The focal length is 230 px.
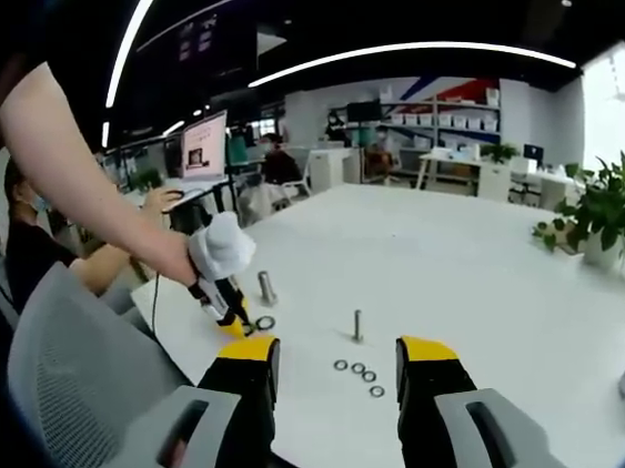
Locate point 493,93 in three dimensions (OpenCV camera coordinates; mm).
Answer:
(3739, -3023, 3160)

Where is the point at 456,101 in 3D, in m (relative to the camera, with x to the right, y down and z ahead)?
(3.132, -2.983, 3.866)

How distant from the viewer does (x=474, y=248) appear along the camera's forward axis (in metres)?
0.518

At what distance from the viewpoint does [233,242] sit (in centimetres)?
26.6

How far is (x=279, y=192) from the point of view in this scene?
8.679 feet

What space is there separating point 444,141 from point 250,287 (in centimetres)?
540.1

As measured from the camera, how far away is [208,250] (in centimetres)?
26.6

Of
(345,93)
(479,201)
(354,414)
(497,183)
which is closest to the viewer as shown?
(354,414)

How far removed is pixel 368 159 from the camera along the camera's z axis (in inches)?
168.69

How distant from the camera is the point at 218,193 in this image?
37.92 inches

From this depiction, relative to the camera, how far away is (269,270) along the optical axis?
0.548 m

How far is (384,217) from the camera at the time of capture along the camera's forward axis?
78.6 cm

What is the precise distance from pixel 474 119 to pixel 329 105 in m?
3.766

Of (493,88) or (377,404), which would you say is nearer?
(377,404)

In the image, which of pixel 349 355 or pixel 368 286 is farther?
pixel 368 286

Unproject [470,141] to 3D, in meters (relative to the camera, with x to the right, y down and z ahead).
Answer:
(3.374, -2.045, 3.965)

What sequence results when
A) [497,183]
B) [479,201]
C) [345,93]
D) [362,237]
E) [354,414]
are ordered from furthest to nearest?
[345,93], [497,183], [479,201], [362,237], [354,414]

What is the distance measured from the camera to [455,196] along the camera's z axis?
965 mm

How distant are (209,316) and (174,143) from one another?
5920 mm

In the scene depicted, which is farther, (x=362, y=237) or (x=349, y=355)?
(x=362, y=237)

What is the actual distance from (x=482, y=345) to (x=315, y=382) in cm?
25.5

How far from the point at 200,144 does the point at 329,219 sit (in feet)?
1.989

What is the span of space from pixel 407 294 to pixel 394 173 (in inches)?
191.03
